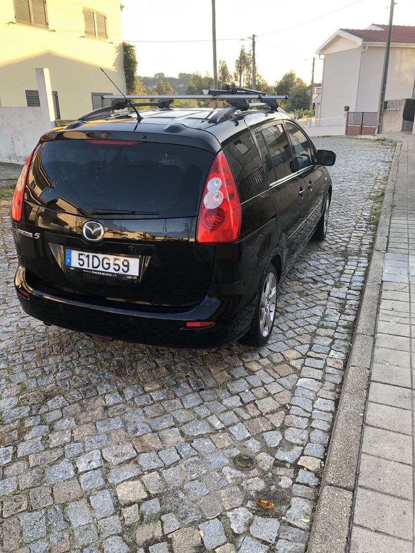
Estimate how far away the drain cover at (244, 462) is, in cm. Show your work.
Opposite edges: (233, 462), (255, 462)
Physical span ≈ 12.0 cm
Span in pixels = 255 − 233 = 22 px
Focal length ≈ 450 px
Depth = focal length × physical span ÷ span in pixels = 450 × 12.0 ÷ 22 = 245.5 cm
